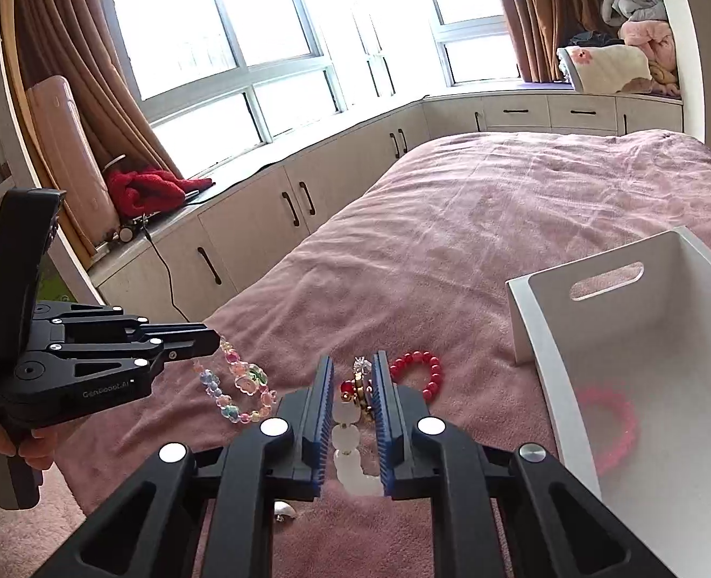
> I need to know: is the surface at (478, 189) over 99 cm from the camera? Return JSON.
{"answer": false}
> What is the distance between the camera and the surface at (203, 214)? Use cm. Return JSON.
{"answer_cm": 86}
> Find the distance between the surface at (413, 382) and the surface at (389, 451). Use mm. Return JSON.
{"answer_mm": 237}
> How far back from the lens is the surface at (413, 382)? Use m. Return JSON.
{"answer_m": 0.30}
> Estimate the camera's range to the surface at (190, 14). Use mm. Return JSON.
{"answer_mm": 1089}
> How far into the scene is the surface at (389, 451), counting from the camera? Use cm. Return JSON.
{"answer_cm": 7}
